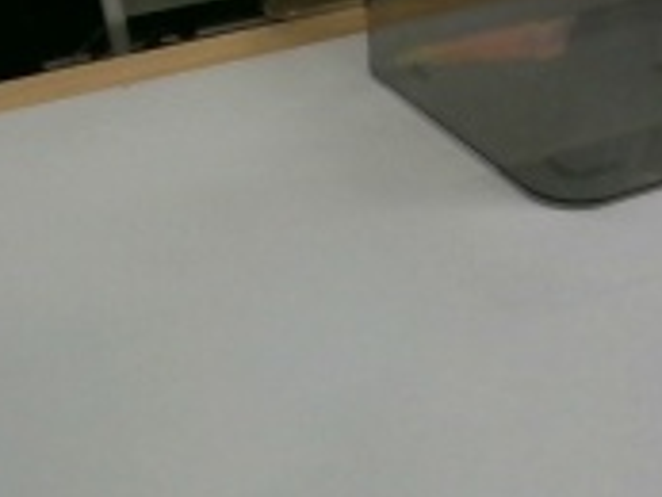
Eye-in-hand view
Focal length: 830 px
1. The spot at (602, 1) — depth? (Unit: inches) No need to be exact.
10 in
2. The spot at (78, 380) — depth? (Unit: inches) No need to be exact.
9 in
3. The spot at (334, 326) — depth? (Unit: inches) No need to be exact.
10 in
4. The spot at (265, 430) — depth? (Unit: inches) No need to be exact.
9 in
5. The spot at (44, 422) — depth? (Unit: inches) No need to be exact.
9 in
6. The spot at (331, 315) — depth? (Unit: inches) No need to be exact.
10 in
